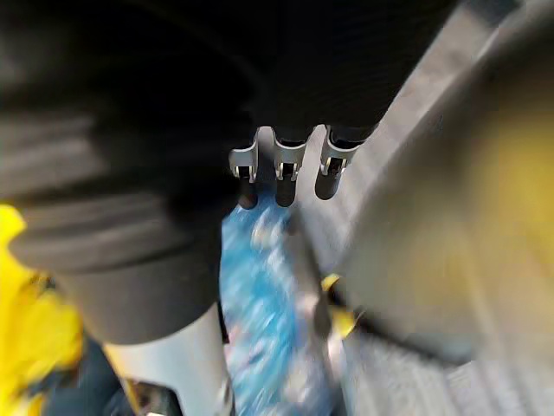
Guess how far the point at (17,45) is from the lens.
about 3.1 cm

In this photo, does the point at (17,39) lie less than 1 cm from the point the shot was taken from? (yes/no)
no

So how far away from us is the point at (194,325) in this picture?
about 6.1 cm

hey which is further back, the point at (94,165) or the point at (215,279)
the point at (215,279)

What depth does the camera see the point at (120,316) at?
about 5.4 cm

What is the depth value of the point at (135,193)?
about 4.7 cm

